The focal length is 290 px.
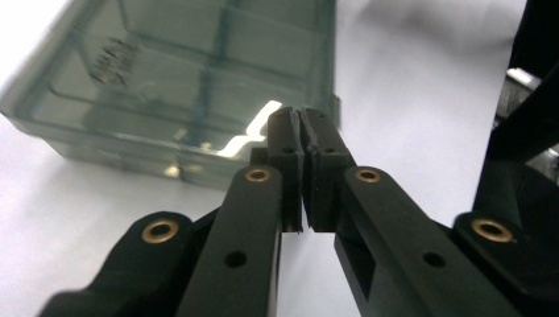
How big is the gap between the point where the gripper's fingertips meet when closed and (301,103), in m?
0.11

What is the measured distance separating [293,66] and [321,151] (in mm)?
151

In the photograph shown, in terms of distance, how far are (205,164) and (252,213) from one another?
3.38 inches

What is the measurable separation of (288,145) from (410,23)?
26.0cm

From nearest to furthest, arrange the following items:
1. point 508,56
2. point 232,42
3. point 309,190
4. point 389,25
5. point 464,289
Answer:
point 464,289 < point 309,190 < point 232,42 < point 389,25 < point 508,56

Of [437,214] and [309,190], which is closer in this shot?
[309,190]

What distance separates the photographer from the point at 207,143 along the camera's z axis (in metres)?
0.18

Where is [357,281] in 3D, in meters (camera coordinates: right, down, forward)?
(0.020, 0.032, 0.074)

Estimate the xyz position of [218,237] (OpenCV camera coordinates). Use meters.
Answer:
(-0.013, 0.016, 0.059)

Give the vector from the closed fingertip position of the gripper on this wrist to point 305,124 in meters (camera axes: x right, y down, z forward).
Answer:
(0.005, -0.008, -0.001)

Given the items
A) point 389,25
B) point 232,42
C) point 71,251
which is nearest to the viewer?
point 71,251

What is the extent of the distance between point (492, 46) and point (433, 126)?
0.15 metres

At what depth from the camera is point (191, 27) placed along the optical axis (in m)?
0.21

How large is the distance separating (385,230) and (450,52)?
284mm

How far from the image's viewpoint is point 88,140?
130 millimetres

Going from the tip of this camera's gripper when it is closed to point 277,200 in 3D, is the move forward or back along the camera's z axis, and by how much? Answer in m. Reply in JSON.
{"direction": "back", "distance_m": 0.036}

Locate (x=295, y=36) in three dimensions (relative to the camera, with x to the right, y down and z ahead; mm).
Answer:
(14, -101, 237)

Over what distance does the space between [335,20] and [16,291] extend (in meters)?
0.27

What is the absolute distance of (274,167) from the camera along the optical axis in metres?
0.09

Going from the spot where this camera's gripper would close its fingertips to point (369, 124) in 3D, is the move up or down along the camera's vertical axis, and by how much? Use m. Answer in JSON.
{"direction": "up", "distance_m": 0.020}

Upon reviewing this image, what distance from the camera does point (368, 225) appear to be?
0.07 meters

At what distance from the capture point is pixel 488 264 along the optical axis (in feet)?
0.18

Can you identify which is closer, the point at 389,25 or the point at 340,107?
the point at 340,107

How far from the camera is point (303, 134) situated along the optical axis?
103mm

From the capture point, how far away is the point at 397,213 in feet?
0.22

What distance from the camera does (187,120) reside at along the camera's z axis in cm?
18.0

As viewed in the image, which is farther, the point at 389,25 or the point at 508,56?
the point at 508,56
